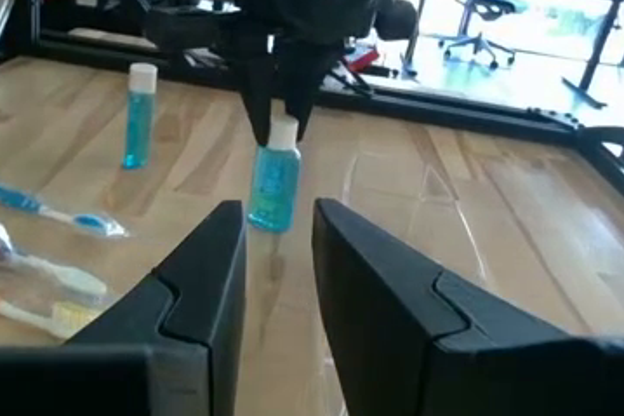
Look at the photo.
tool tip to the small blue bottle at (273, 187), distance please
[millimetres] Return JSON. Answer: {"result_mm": 314}
